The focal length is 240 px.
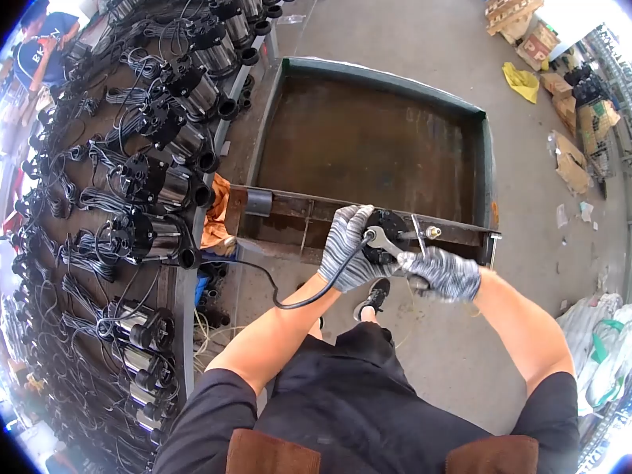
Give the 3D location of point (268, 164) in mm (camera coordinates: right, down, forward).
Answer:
(-157, -234, 758)

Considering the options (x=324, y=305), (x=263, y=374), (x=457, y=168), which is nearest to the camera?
(x=263, y=374)

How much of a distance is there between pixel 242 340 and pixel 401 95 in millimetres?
838

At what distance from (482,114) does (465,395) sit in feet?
6.057

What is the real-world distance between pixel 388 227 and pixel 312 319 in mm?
198

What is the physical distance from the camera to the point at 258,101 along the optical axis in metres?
0.576

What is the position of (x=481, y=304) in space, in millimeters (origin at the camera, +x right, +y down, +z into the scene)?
(252, 105, 298)

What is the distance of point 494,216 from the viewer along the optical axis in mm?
587

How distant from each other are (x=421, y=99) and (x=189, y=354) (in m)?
1.096

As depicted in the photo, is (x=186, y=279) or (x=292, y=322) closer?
(x=292, y=322)

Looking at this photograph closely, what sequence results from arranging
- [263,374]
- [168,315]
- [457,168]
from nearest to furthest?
[263,374] → [168,315] → [457,168]

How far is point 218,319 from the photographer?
4.281 feet

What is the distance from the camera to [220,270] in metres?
1.315

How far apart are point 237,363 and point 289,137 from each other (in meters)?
0.671

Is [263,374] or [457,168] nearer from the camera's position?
[263,374]

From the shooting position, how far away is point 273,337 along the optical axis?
350mm

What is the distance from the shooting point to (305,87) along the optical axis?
28.24 inches

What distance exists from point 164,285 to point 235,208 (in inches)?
11.74

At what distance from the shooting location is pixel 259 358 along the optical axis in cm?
32.8

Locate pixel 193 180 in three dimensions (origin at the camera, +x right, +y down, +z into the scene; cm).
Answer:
(-30.3, -13.9, 53.5)

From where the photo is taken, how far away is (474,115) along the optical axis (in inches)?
25.15

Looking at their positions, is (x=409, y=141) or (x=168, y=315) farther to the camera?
(x=409, y=141)

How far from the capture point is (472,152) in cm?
67.2
